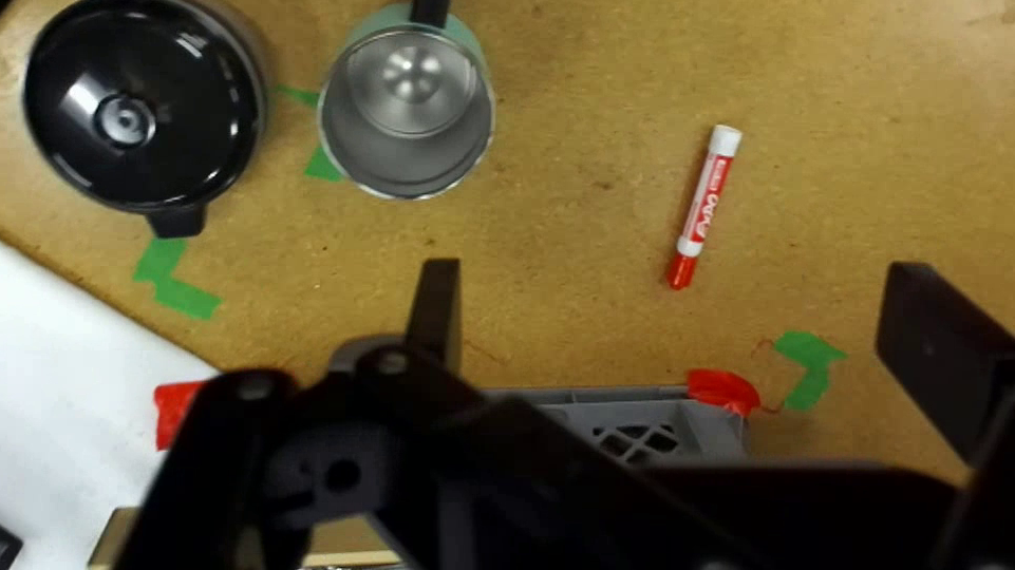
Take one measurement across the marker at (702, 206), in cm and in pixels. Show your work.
Actual span: about 12.2 cm
Endpoints: (675, 289), (729, 126)
Span in the image = sqrt((729 - 675)^2 + (289 - 126)^2) = 172 px
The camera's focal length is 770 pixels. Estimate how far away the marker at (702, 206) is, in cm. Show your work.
Depth = focal length * actual span / span in the image = 770 * 12.2 / 172 = 54.6 cm
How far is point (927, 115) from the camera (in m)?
0.535
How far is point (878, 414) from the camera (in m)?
0.629
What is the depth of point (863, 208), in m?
0.557
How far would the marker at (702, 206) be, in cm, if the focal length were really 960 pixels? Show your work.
Depth = focal length * actual span / span in the image = 960 * 12.2 / 172 = 68.1 cm
